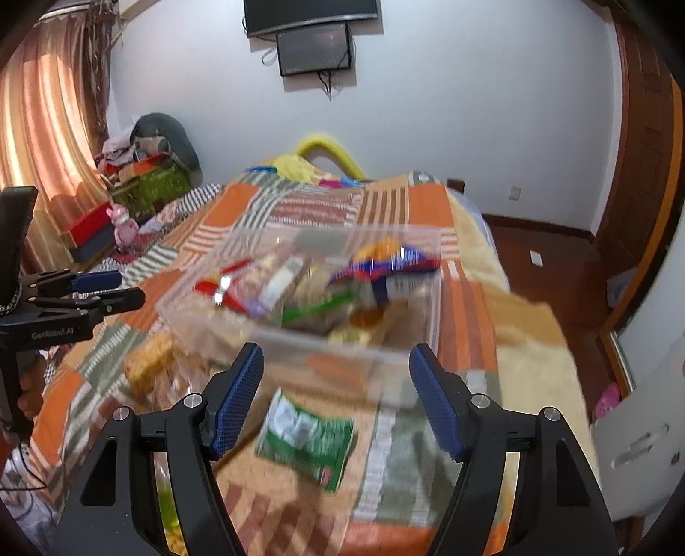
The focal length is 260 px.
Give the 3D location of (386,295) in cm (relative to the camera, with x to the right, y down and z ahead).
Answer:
(3.9, 0.8, 20.2)

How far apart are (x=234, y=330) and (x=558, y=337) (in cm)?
32.1

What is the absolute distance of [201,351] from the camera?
9.71 inches

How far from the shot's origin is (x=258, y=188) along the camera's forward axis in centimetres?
71.5

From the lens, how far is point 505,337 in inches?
8.10

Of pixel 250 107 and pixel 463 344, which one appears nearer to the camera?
pixel 463 344

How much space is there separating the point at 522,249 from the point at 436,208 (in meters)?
1.189

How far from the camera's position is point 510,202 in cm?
140.8

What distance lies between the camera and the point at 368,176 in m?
1.499

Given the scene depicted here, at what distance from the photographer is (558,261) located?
3.919ft

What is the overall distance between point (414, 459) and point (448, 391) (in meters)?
0.112

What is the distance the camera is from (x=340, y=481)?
0.146m

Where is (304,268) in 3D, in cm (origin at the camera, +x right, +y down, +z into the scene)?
(-3.0, -1.5, 25.6)

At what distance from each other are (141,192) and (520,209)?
2445mm

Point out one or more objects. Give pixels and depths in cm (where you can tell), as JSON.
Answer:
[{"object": "long clear biscuit pack", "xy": [282, 278]}, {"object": "door", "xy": [642, 149]}, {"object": "golden snack pack", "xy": [150, 364], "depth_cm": 21.5}, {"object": "blue biscuit packet", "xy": [385, 261], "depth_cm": 18.6}, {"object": "clear plastic bin", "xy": [342, 342]}, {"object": "green packet", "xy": [308, 436], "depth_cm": 15.3}]

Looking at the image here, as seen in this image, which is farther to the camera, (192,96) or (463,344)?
(192,96)

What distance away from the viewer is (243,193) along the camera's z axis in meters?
0.704

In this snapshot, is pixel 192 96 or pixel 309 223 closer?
pixel 309 223
